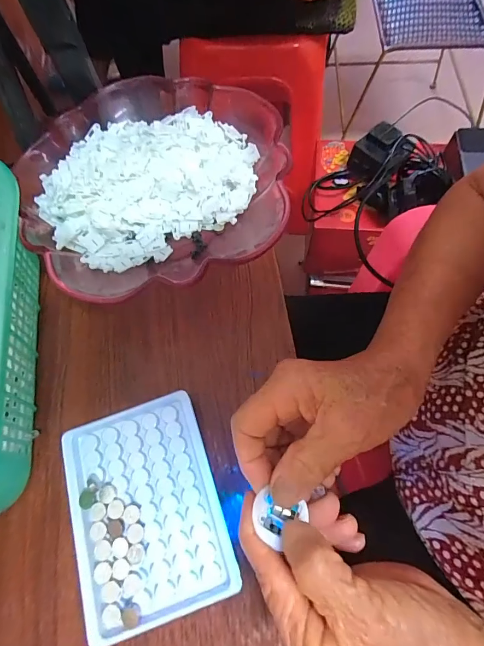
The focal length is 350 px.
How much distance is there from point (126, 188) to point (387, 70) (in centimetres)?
121.7

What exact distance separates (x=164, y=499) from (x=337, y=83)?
1364 millimetres

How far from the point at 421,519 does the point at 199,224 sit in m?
0.327

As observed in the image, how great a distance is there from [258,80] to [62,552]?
2.496 feet

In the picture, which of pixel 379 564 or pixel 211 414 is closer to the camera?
pixel 379 564

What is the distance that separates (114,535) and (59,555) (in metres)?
0.063

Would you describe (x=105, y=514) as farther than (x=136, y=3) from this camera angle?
No

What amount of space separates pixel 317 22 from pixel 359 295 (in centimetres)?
47.5

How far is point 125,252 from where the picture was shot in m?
0.327

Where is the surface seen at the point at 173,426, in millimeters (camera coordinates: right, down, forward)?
(-52, 77, 265)

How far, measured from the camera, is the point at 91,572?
0.230 meters

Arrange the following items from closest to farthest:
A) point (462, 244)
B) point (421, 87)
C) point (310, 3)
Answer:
point (462, 244) → point (310, 3) → point (421, 87)

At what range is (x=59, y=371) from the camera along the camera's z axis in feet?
1.005

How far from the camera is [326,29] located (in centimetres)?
57.8

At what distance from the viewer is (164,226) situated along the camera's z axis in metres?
0.340

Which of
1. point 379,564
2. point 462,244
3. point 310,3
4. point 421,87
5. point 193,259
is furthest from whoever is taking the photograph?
point 421,87

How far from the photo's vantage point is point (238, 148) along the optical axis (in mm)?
346

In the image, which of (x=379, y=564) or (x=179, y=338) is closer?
(x=379, y=564)

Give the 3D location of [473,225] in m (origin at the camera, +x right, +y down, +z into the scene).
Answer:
(0.176, -0.075, 0.272)

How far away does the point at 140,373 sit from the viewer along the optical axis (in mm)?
299

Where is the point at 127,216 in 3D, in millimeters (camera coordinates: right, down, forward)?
(-110, -102, 328)

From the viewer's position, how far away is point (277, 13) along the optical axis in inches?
21.41

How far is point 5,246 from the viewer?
0.769 ft
